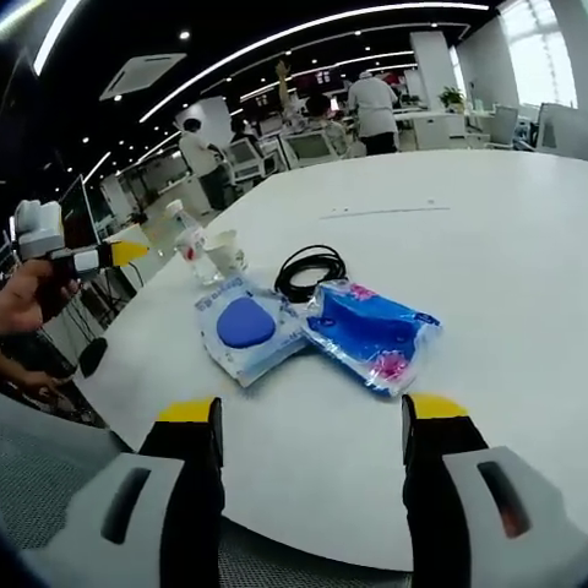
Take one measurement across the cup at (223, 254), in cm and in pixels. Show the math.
True size: about 5.4 cm
Edges: (210, 260), (239, 249)
Size in the image = sqrt((239 - 210)^2 + (260 - 249)^2) = 31 px
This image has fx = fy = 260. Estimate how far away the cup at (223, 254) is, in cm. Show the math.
Distance from the camera = focal length * true size / size in the image = 260 * 5.4 / 31 = 45.3 cm
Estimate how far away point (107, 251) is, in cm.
23.2
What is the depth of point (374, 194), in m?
0.61
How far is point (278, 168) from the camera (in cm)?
301.5
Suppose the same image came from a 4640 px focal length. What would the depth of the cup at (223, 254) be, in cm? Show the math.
Distance from the camera = focal length * true size / size in the image = 4640 * 5.4 / 31 = 808.3 cm
